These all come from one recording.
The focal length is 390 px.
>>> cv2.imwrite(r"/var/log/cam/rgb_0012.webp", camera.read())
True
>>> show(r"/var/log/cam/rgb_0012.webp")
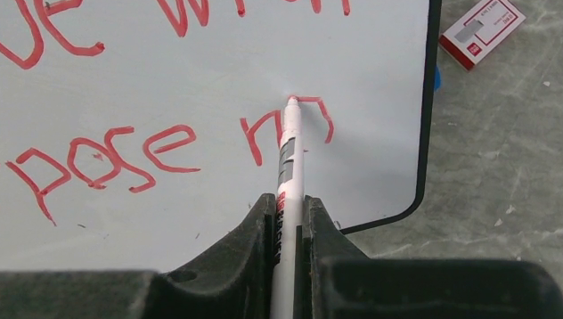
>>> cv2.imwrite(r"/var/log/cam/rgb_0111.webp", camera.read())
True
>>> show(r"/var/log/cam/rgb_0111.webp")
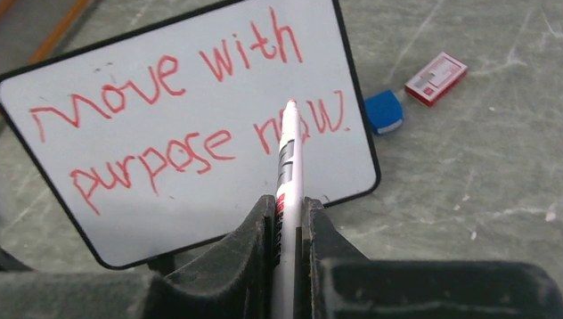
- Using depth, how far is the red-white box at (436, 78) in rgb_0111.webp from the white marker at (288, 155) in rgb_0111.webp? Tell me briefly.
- roughly 34.7 centimetres
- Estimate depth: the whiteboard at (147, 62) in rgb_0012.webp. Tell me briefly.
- Roughly 16.9 centimetres.
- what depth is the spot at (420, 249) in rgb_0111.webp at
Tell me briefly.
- Looks like 37.0 centimetres.
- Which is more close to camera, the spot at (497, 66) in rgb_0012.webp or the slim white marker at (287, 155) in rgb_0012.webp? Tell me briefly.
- The slim white marker at (287, 155) in rgb_0012.webp sits closer.
